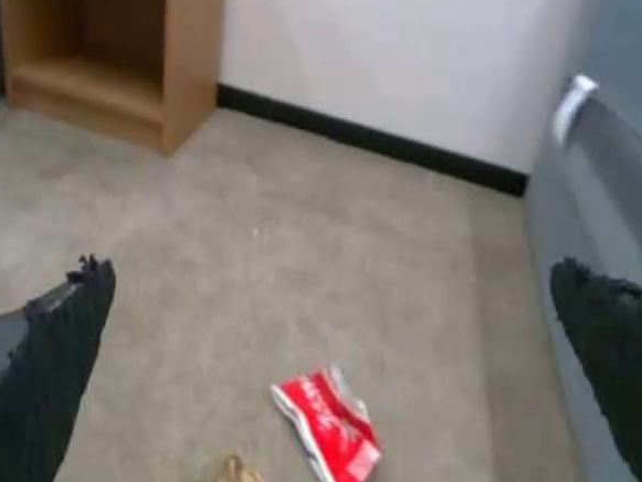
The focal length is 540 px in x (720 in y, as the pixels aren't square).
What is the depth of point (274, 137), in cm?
138.0
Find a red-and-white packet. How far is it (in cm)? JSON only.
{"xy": [329, 416], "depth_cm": 68.8}
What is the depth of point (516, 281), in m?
1.08
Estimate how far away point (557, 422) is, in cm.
80.3
